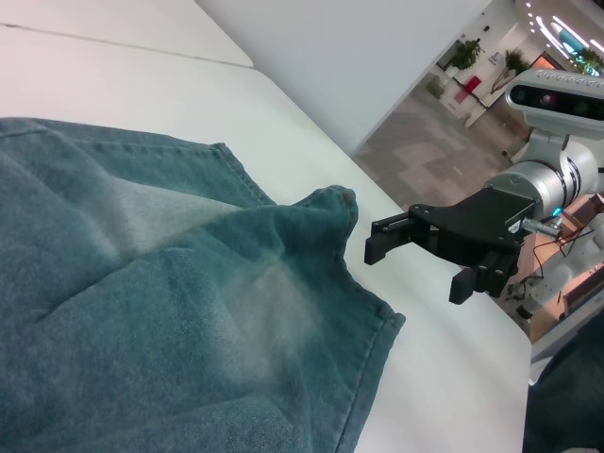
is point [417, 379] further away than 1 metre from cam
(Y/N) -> N.
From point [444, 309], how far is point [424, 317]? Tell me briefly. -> 0.065 metres
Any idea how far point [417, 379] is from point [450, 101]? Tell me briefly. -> Around 5.238 metres.
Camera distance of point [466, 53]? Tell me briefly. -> It's 5.218 metres away.
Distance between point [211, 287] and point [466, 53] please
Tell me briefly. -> roughly 5.353 metres
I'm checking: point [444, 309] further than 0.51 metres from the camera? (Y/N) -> Y.
